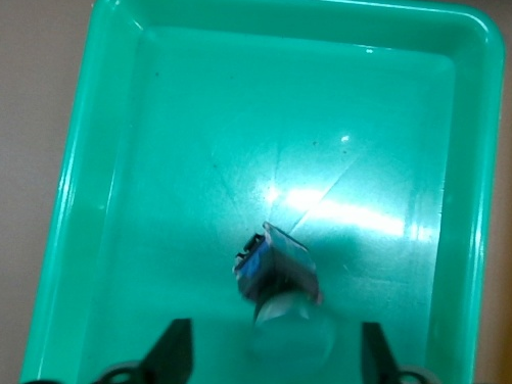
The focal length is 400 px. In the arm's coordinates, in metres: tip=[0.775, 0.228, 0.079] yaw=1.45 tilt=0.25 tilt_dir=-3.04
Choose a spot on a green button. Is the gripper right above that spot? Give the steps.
Green button: at (277, 276)
Where the gripper would land: (285, 326)
Error right in the image ≈ -0.004 m
Error up in the image ≈ 0.024 m
Image right, in the arm's axes = (cos(yaw), sin(yaw)) = (cos(1.45), sin(1.45)) = (0.121, 0.993)
Image up, in the arm's axes = (-sin(yaw), cos(yaw)) = (-0.993, 0.121)
Move = error right · image right + error up · image up = -0.004 · (0.121, 0.993) + 0.024 · (-0.993, 0.121) = (-0.024, -0.001) m
Target = tip + move = (0.775, 0.228) + (-0.024, -0.001) = (0.751, 0.227) m
Length of the move = √((-0.024)² + (-0.001)²) = 0.024 m
Lined up (within 0.02 m)? 0.024 ≥ 0.02, so no
